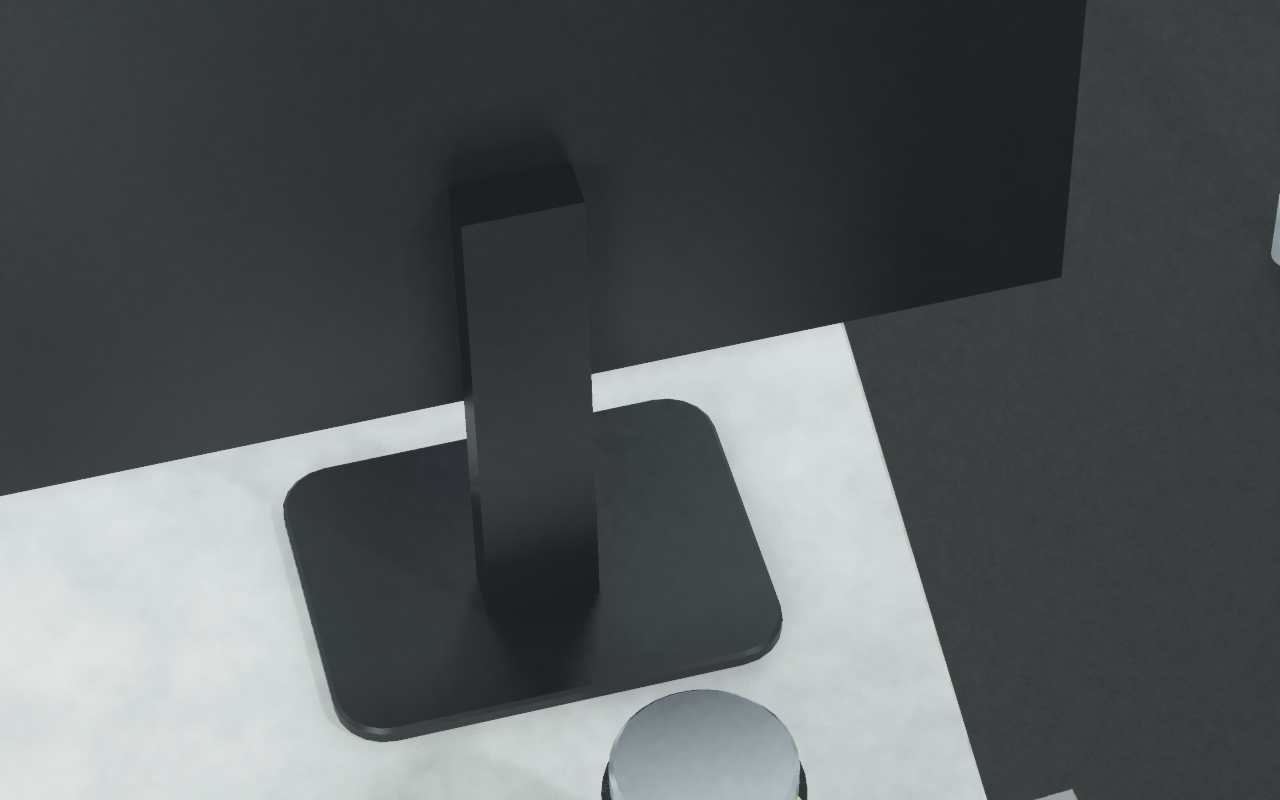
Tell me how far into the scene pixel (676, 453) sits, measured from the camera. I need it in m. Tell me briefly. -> Somewhere near 2.00 m.
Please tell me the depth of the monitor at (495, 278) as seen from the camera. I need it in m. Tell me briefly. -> About 1.76 m from the camera.
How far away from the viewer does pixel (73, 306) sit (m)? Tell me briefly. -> About 1.74 m from the camera.
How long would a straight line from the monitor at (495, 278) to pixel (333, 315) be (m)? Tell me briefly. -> Looks like 0.08 m.
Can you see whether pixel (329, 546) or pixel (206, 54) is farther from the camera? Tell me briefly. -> Pixel (329, 546) is more distant.
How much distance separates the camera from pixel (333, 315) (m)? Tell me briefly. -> Its depth is about 1.79 m.
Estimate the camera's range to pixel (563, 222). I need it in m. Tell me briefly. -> Maybe 1.75 m.
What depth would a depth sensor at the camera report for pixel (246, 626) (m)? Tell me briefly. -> Around 1.94 m.
